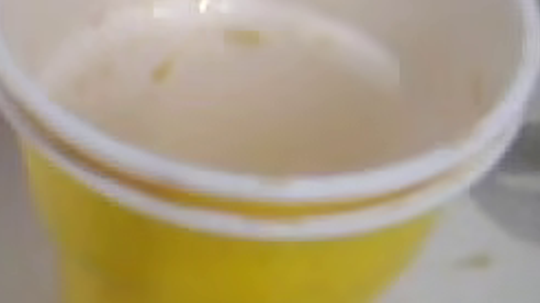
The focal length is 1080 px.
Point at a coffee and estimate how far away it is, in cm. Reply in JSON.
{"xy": [257, 86], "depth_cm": 17.0}
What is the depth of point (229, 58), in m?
0.17
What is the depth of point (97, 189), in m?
0.12
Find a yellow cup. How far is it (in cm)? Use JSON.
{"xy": [222, 293], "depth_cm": 13.4}
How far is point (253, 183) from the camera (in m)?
0.12
